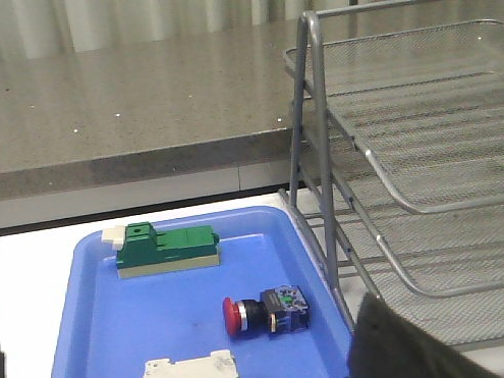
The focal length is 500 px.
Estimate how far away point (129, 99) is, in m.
0.838
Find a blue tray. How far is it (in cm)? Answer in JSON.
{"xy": [118, 323], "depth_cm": 51.8}
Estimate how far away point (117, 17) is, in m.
1.168
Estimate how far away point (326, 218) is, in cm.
48.0
